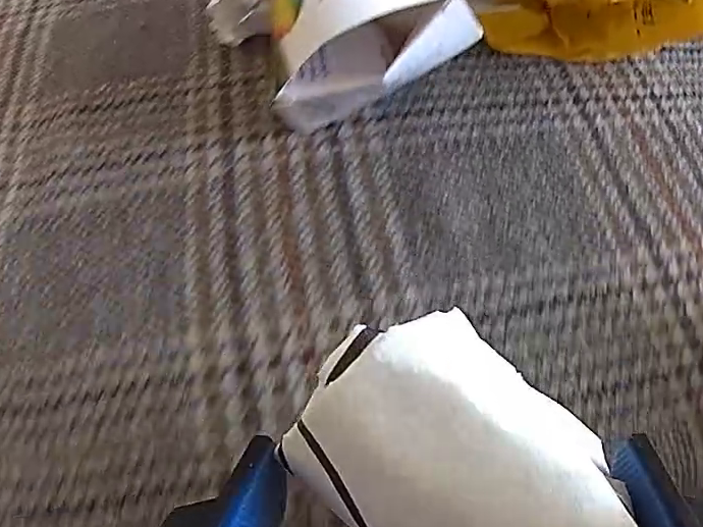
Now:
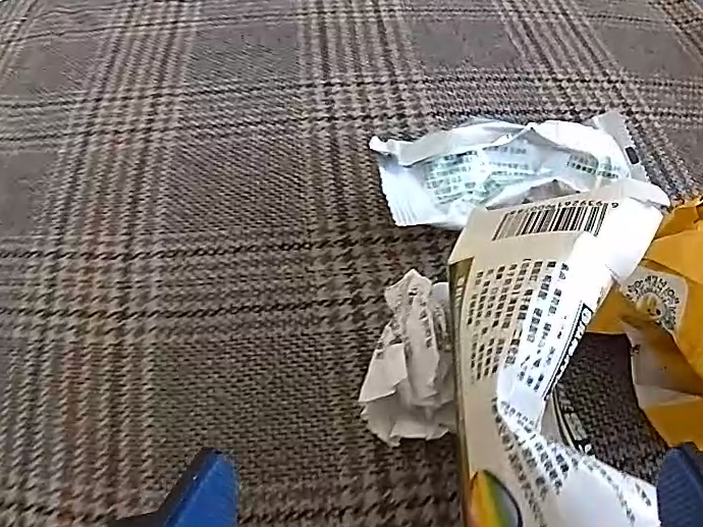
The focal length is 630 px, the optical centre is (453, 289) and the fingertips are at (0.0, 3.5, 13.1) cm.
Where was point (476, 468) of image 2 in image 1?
out of view
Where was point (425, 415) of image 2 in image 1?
[262, 13]
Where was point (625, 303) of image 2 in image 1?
out of view
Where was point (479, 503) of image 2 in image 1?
out of view
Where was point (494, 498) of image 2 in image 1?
out of view
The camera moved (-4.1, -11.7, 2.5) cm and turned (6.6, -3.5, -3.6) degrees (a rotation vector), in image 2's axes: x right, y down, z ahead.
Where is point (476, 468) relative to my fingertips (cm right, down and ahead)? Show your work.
Match in image 1: out of view, so can't triangulate
Estimated depth ≈ 14.7 cm
Right of the camera = (x - centre x) * depth / focal length = (476 - 453) * 14.7 / 630 = 0.5 cm
Down from the camera = (y - centre y) * depth / focal length = (468 - 289) * 14.7 / 630 = 4.2 cm
From the fingertips = (right, down, depth) - fingertips = (0.5, 4.2, 14.7) - (0.0, 3.5, 13.1) = (0.5, 0.7, 1.6) cm
If I closed now, would that point be between the fingertips? maybe
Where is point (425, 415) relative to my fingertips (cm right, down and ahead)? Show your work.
Match in image 1: (262, 13)
Lens distortion: too large to triangulate
Estimated depth ≈ 19.0 cm
Right of the camera = (x - centre x) * depth / focal length = (425 - 453) * 19.0 / 630 = -0.8 cm
Down from the camera = (y - centre y) * depth / focal length = (415 - 289) * 19.0 / 630 = 3.8 cm
From the fingertips = (right, down, depth) - fingertips = (-0.8, 3.8, 19.0) - (0.0, 3.5, 13.1) = (-0.8, 0.3, 5.9) cm
If I closed now, would that point be between the fingertips? no
